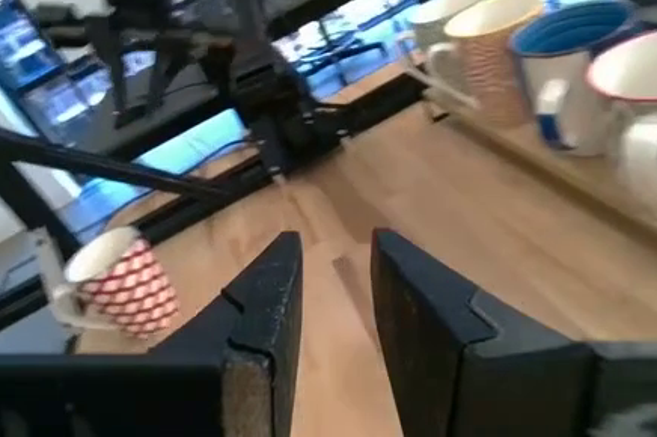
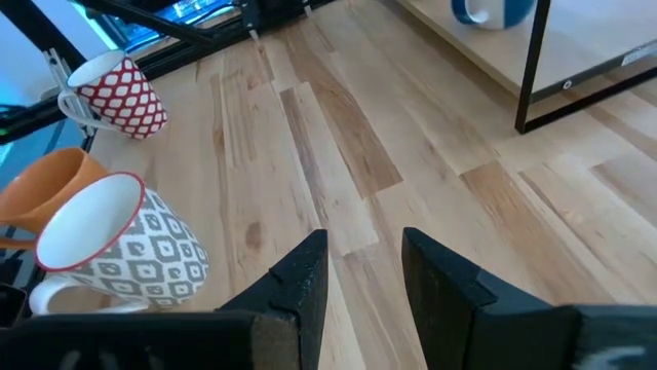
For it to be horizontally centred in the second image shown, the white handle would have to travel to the right.
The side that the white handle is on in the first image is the right.
